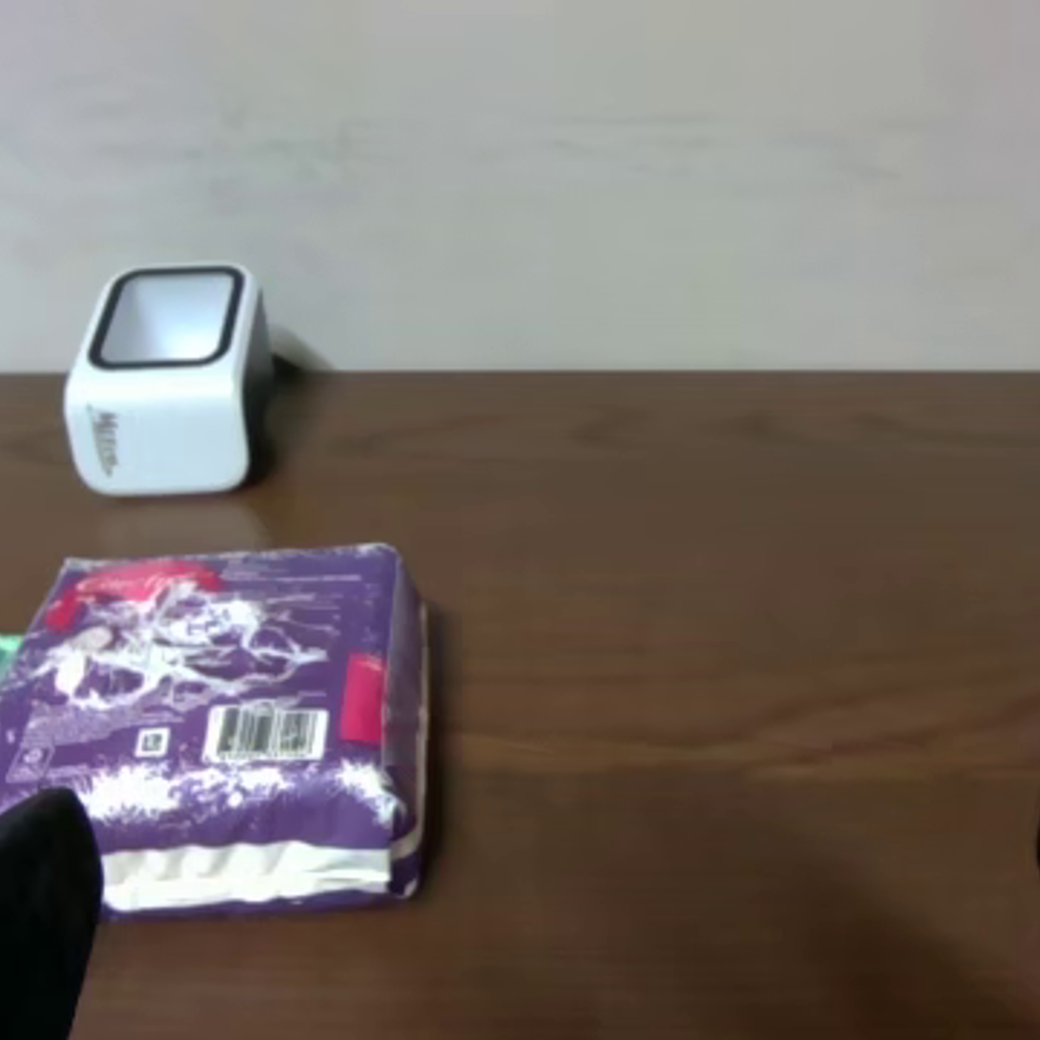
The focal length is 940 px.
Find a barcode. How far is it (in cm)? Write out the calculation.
Position in the image: (255, 735)
Endpoints: (209, 733), (325, 733)
Span in pixels = 325 - 209 = 116 px
True span: about 3.1 cm
Depth = focal length * true span / span in pixels = 940 * 3.1 / 116 = 25.1 cm
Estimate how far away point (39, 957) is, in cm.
8.6
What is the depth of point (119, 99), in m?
0.535
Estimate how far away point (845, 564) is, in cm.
41.7
